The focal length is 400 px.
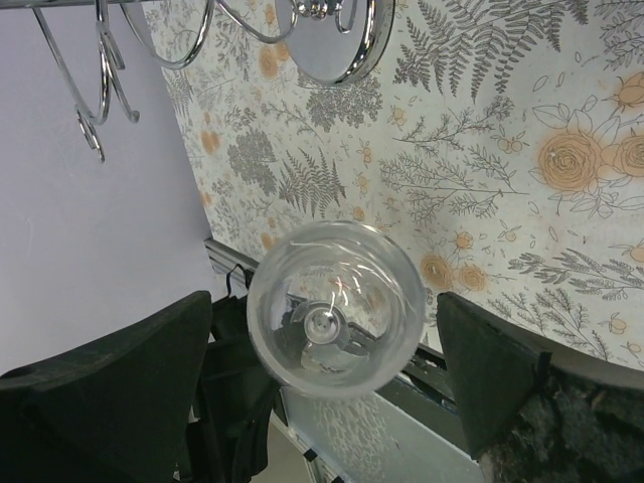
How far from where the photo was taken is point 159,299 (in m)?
0.937

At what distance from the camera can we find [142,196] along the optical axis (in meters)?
0.854

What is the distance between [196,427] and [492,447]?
0.762 feet

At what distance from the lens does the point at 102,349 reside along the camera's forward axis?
87mm

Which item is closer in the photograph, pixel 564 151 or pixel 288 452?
pixel 564 151

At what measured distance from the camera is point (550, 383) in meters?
0.072

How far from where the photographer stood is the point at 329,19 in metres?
0.362

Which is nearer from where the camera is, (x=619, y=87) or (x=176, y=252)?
(x=619, y=87)

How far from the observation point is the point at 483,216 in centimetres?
34.3

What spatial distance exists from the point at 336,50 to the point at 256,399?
1.037 ft

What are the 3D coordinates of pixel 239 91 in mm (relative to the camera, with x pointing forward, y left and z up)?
(568, 124, 224)

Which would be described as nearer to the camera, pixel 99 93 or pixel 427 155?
pixel 427 155

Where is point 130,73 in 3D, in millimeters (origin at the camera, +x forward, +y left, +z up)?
(782, 392, 345)

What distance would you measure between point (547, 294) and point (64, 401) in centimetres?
34.6

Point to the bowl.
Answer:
(335, 308)

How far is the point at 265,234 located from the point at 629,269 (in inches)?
20.79

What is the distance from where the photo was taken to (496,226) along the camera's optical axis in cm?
33.6

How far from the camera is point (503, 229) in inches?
13.10
